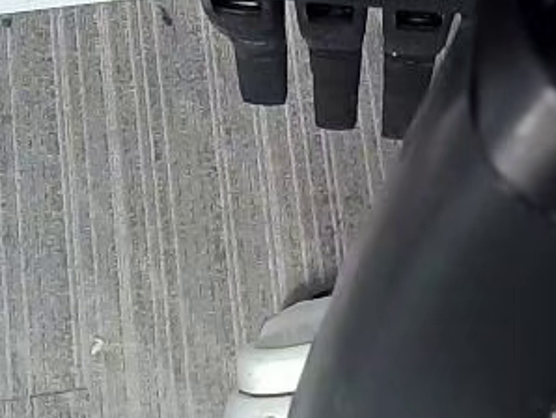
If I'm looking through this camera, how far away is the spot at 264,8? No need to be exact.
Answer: 11 centimeters
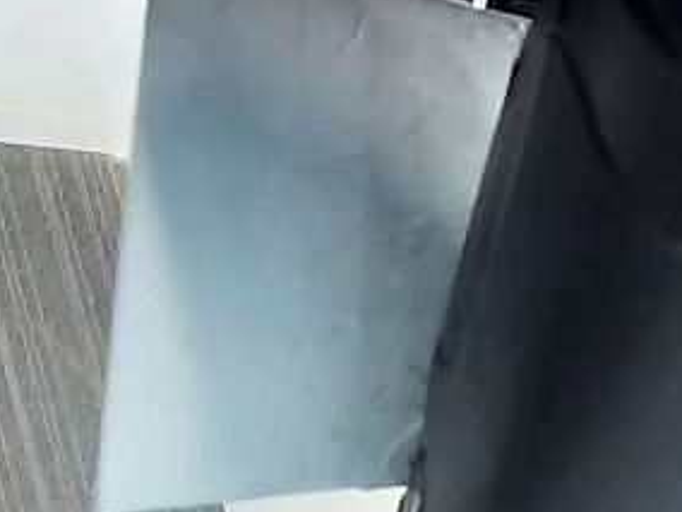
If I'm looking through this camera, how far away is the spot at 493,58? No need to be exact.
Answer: 9 centimeters
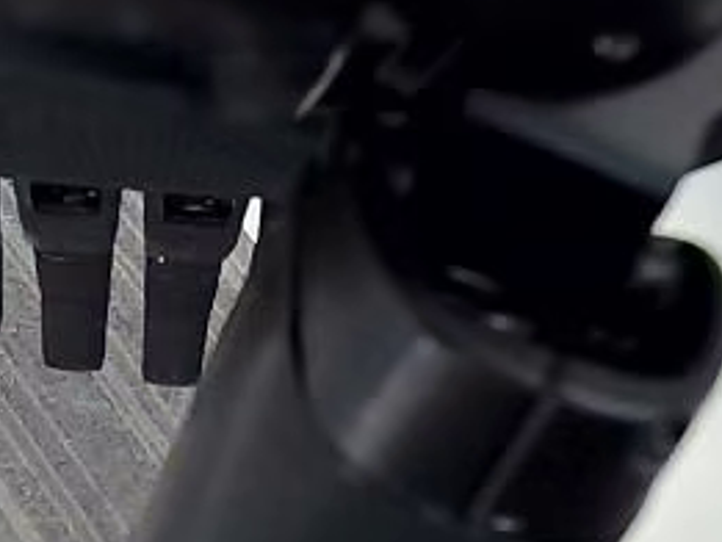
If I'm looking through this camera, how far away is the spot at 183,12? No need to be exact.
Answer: 5 centimeters
